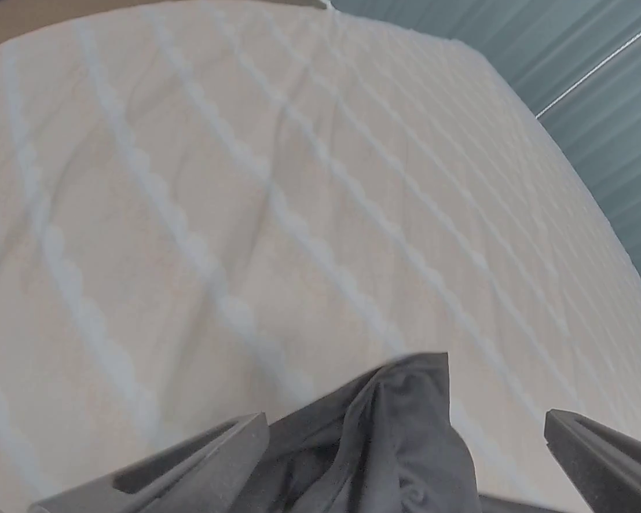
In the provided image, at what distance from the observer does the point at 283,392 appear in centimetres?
17.6

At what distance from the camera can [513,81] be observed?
1012 millimetres

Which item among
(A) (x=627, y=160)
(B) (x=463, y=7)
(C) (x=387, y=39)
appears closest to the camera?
(C) (x=387, y=39)

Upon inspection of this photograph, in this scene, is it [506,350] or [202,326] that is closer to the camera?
[202,326]

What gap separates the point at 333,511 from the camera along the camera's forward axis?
0.140m

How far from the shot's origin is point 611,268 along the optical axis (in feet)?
1.778

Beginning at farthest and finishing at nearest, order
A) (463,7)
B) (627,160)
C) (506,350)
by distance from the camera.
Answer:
1. (463,7)
2. (627,160)
3. (506,350)

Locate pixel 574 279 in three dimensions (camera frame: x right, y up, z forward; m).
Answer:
(0.434, -0.037, 0.399)

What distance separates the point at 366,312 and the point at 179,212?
0.149m

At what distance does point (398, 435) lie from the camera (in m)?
0.176

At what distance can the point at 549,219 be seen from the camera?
45.0cm

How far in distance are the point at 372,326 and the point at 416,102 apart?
36.4 centimetres

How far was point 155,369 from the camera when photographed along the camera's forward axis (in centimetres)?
15.7

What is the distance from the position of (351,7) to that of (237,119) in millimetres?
1759

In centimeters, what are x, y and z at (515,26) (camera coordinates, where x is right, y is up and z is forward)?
(74.4, 100.5, 90.4)

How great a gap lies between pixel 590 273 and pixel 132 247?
2.344 feet

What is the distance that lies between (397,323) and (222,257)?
137 millimetres

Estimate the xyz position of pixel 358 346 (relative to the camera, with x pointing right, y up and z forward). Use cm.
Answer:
(2.5, -6.4, 20.7)

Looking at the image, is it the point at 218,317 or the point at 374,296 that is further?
the point at 374,296

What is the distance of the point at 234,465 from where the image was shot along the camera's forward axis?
75mm

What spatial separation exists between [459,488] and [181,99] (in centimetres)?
37.4

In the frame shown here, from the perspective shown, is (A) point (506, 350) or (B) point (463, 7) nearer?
(A) point (506, 350)

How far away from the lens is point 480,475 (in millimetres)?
187
